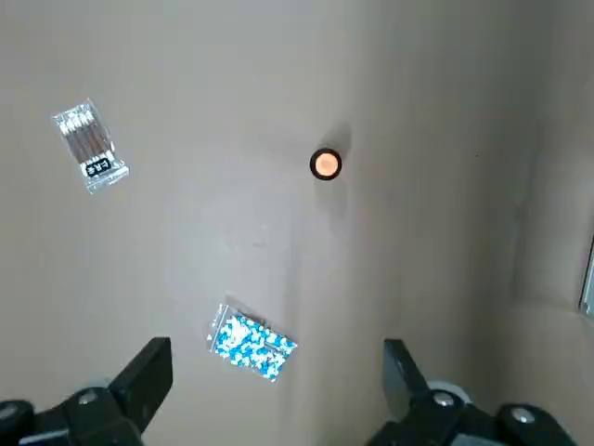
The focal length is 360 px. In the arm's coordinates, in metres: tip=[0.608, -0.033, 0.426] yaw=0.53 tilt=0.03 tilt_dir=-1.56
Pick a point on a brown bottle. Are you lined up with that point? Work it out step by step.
Brown bottle: at (325, 164)
Where the gripper would land: (301, 218)
Gap right in the picture: about 0.034 m
Gap up in the picture: about 0.083 m
Picture right, in the arm's axes = (cos(yaw), sin(yaw)) = (cos(0.53), sin(0.53)) = (0.863, 0.506)
Picture up, in the arm's axes = (-sin(yaw), cos(yaw)) = (-0.506, 0.863)
Move = gap right * picture right + gap up * picture up = 0.034 * (0.863, 0.506) + 0.083 * (-0.506, 0.863) = (-0.013, 0.089) m
New position = tip + move = (0.608, -0.033) + (-0.013, 0.089) = (0.595, 0.056) m
Distance to move = sqrt((-0.013)^2 + 0.089^2) = 0.090 m
Lined up (within 0.02 m)? 0.090 >= 0.02, so no
